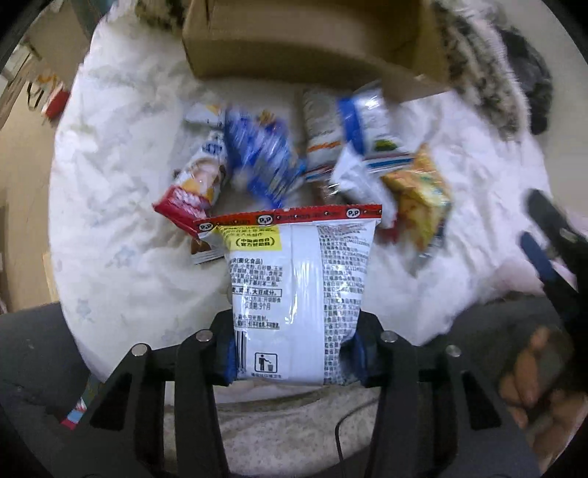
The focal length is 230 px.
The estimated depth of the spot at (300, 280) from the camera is 3 in.
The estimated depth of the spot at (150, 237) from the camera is 7 in.
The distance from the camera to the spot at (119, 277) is 6 in.
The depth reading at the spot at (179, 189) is 5 in.
